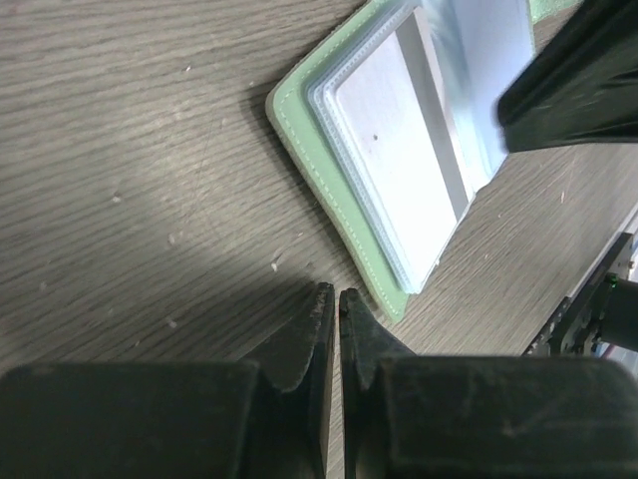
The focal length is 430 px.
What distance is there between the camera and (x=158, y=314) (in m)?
0.113

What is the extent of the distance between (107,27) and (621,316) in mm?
432

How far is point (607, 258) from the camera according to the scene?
1.347 ft

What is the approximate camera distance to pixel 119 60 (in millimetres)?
95

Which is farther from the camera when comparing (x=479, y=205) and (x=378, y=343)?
(x=479, y=205)

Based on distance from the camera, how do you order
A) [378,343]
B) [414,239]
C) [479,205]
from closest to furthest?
1. [378,343]
2. [414,239]
3. [479,205]

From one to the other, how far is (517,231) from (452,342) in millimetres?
84

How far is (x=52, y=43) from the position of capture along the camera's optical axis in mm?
87

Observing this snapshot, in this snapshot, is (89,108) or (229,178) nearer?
(89,108)

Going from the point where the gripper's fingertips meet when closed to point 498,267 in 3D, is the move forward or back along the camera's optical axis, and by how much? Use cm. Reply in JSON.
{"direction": "forward", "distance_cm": 9.9}

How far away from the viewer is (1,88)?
0.273ft

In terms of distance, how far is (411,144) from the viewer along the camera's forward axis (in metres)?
0.151

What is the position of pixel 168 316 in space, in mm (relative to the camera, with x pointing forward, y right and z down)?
(115, -39, 20)

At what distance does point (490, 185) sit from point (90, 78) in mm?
190

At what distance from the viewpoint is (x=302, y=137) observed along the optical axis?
12.3 cm

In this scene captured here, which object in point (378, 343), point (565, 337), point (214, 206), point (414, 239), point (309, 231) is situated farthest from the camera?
point (565, 337)

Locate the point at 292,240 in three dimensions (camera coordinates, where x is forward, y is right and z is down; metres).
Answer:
(0.138, -0.008, 0.000)

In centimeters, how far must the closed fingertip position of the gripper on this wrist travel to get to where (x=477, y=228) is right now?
10.7

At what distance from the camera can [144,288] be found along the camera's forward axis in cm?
10.9

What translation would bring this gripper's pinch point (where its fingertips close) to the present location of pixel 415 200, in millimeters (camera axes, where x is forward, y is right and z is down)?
(11, 31, -34)

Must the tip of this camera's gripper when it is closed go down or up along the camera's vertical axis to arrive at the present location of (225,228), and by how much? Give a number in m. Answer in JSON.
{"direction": "up", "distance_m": 0.022}

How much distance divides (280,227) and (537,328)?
0.876 ft

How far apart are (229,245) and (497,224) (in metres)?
0.169

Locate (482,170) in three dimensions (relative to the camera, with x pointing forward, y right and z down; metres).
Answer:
(0.194, 0.075, -0.032)

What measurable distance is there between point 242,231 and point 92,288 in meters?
0.041

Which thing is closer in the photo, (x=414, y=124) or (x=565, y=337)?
(x=414, y=124)

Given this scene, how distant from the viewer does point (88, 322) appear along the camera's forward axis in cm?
10.2
